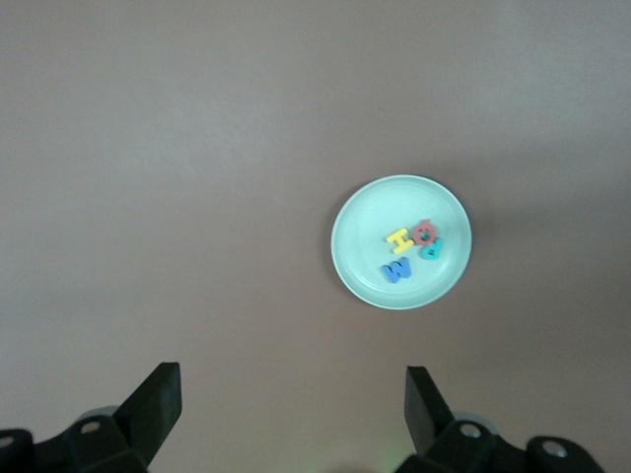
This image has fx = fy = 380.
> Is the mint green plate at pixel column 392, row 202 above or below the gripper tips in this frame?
The mint green plate at pixel column 392, row 202 appears above the gripper tips in the frame.
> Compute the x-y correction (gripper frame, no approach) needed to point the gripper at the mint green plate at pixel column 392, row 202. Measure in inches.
Move the gripper 4.6 in right and 3.3 in up.
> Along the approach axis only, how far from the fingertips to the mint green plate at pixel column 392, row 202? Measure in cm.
40.2 cm or so.
